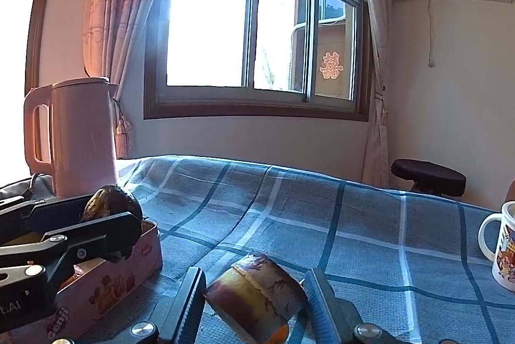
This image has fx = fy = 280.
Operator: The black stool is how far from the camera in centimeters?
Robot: 169.3
